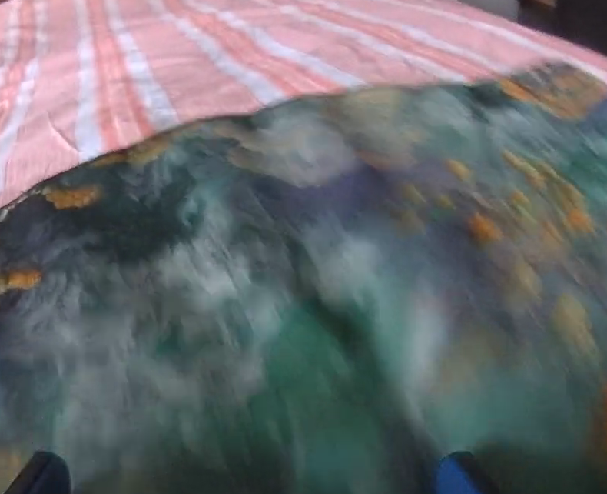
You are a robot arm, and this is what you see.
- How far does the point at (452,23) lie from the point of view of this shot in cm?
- 68.6 cm
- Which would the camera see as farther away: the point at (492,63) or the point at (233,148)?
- the point at (492,63)
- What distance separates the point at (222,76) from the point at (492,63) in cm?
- 33.1 cm
